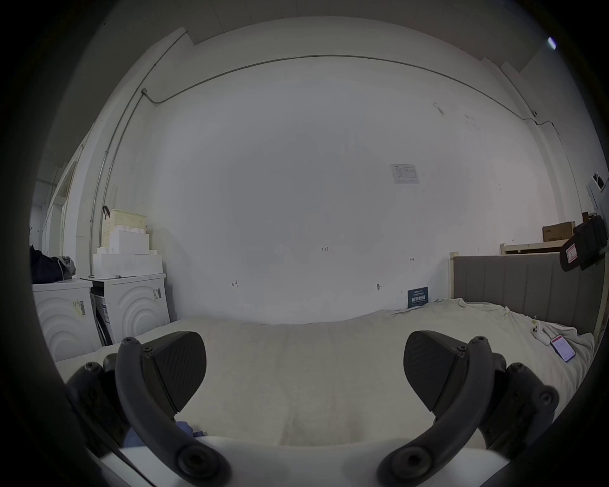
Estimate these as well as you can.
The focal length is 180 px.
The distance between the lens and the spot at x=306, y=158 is 1.210 m.
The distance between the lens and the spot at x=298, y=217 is 1.182 m.
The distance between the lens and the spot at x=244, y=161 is 1.241 m.
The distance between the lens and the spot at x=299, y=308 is 1.130 m.
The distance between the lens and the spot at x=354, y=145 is 1.190 m.
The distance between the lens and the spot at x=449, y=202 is 1.106 m.
